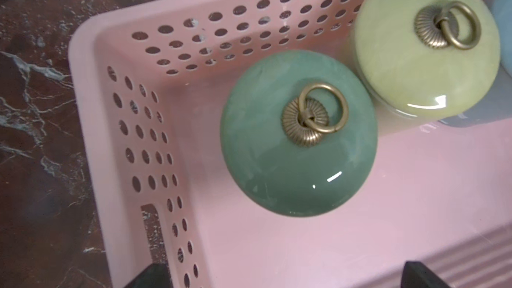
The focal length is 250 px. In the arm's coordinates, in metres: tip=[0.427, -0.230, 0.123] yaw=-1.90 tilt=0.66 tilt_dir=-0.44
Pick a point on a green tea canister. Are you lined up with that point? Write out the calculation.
Green tea canister: at (299, 158)
Spot straight below the gripper: (274, 227)
Offset right in the image ≈ 0.008 m
Offset up in the image ≈ 0.042 m
Image right, in the arm's axes = (cos(yaw), sin(yaw)) = (cos(-1.90), sin(-1.90)) = (-0.323, -0.946)
Image up, in the arm's axes = (-sin(yaw), cos(yaw)) = (0.946, -0.323)
Move = offset right * image right + offset up * image up = 0.008 * (-0.323, -0.946) + 0.042 * (0.946, -0.323) = (0.037, -0.021) m
Target = tip + move = (0.427, -0.230) + (0.037, -0.021) = (0.464, -0.251) m
Distance to move = sqrt(0.037^2 + (-0.021)^2) = 0.043 m
Lined up (within 0.02 m)? 0.043 >= 0.02, so no
